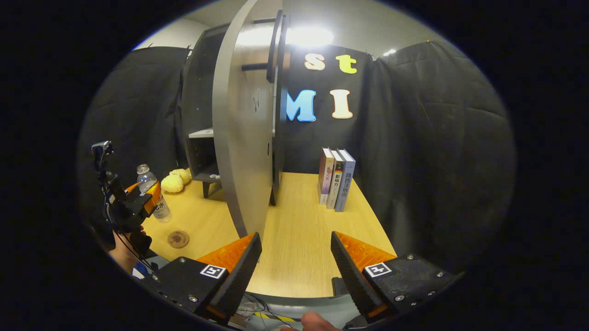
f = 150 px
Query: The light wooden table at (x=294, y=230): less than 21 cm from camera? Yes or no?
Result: No.
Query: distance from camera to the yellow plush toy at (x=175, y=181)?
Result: Looks like 49.3 cm.
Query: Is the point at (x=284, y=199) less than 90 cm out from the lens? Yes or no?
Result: Yes.
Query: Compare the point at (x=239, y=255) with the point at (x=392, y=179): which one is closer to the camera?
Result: The closer one is the point at (x=239, y=255).
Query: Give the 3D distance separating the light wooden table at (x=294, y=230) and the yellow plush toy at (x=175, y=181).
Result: My estimate is 56.1 cm.
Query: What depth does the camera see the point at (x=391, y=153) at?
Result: About 78.9 cm from the camera.
